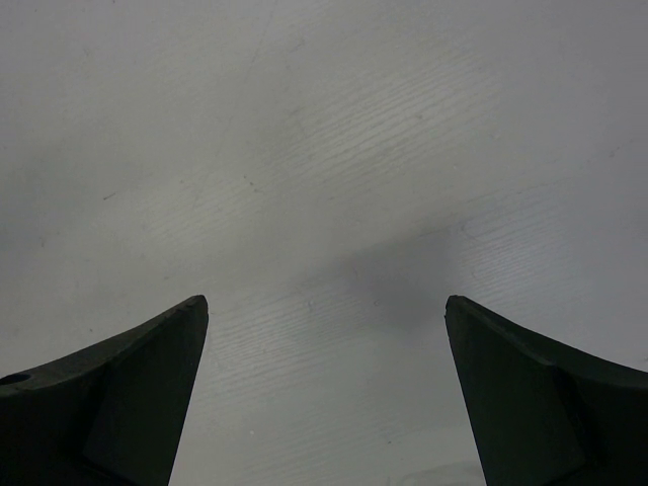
What distance is the spot at pixel (424,314) from the camera at? A rough figure will do. Say it as you would aloud. Answer: Nine inches
What distance is the spot at pixel (375,383) from the camera at? A rough figure will do. Say it as you would aloud. Answer: Nine inches
What distance is the spot at pixel (54,42) from the camera at? A rough figure will do. Say it as you would aloud. Answer: Nine inches
